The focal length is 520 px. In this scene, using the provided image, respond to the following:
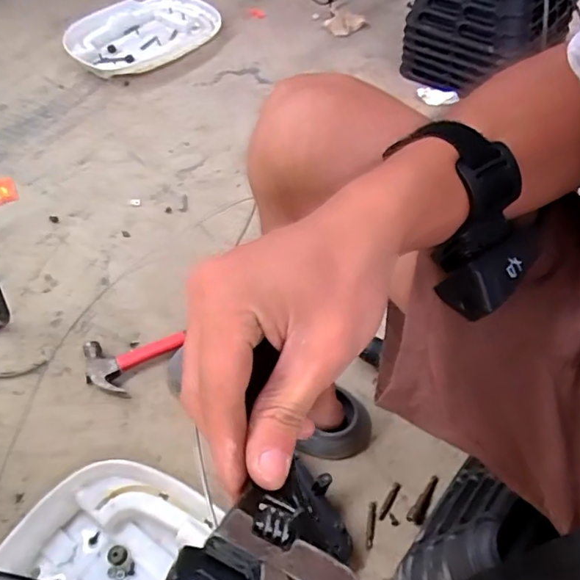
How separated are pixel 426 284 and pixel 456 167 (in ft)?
0.32

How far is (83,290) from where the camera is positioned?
839mm

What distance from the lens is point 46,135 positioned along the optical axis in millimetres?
1069

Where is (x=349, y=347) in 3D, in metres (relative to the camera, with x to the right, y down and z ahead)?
(0.024, 0.023, 0.209)

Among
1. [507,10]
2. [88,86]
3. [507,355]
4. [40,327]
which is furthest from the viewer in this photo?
[88,86]

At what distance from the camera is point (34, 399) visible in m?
0.73

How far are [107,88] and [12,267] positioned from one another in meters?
0.51

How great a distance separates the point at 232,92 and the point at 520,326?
3.260ft

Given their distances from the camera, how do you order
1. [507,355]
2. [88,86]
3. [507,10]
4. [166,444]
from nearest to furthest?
[507,355]
[166,444]
[507,10]
[88,86]

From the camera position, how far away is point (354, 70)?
124.8 cm

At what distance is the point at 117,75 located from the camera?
118.1cm

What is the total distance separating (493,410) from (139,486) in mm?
450

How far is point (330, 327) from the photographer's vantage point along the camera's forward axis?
0.21 m

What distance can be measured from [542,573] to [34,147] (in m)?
1.08

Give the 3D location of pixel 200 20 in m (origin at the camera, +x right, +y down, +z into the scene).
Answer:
(-0.224, -0.672, 1.293)

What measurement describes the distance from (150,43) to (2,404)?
0.95 m

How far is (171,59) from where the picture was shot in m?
1.23

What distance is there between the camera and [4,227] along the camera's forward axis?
919mm

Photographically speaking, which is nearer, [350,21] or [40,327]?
[40,327]

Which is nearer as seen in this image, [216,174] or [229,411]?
[229,411]

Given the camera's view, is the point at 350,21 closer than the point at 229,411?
No

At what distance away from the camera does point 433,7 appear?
1011mm

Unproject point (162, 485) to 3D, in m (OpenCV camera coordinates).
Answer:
(-0.149, 0.229, 0.616)
